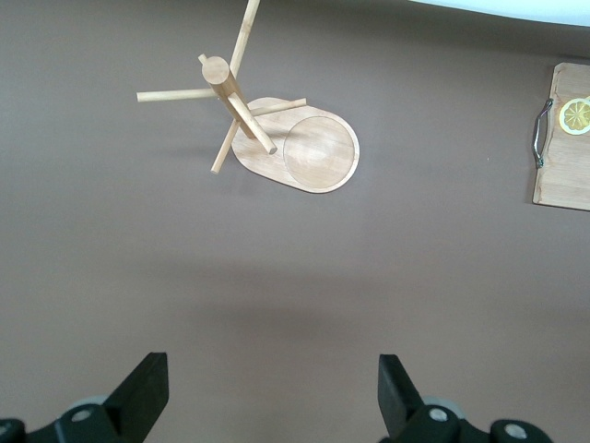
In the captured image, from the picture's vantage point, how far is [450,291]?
0.631 meters

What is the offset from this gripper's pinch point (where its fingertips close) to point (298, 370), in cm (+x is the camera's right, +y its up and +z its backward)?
(1.1, -19.6, -47.1)

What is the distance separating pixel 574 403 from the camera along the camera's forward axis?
65.5cm

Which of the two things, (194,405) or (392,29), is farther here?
(194,405)

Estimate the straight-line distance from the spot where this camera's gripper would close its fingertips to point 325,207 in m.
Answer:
0.463

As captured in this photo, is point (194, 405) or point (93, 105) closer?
point (93, 105)

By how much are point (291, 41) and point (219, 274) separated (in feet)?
1.349

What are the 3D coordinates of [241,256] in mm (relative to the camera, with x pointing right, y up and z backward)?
(-98, -53, -616)

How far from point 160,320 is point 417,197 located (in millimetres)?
494

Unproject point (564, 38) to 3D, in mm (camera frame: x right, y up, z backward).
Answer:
(450, 315, -599)

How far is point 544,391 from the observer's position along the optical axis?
651 millimetres

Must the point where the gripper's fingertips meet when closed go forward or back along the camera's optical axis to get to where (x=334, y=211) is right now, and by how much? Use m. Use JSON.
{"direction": "forward", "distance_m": 0.450}

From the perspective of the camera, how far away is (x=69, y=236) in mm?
605

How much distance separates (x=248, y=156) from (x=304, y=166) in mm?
96

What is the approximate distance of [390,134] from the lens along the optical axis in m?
0.607

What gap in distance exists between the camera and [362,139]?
606 millimetres

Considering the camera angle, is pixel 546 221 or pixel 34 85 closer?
pixel 34 85

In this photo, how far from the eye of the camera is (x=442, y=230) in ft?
2.041

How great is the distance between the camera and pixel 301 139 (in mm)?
596

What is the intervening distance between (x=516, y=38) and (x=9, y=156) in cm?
87.4

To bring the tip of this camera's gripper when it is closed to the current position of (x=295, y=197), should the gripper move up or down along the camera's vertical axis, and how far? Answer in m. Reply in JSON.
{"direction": "up", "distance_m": 0.110}

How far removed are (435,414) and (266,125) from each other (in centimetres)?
54.2

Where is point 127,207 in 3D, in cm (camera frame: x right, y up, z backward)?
(-28.9, 3.1, -60.4)

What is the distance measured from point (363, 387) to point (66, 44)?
2.532 ft

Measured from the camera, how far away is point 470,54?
599 mm
